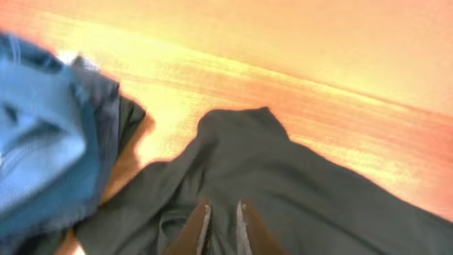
how far the garment located at (330, 214) from gripper fingers
Reply in plain English.
The garment located at (330, 214) lies roughly 12.7 inches from the fingertips.
